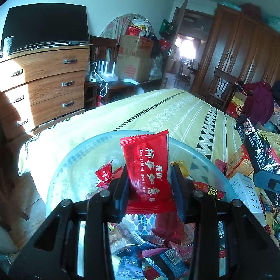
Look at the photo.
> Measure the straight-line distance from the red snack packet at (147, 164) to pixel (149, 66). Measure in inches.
Best guess: 71.2 inches.
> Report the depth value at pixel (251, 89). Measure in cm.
117.5 centimeters.
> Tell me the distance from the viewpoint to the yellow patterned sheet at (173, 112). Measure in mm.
About 752 millimeters from the camera.
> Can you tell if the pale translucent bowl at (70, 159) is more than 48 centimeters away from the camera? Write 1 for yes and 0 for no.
0
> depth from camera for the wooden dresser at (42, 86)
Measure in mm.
Estimated at 676 millimeters.
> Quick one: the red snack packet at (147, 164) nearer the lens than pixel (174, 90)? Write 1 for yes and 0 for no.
1
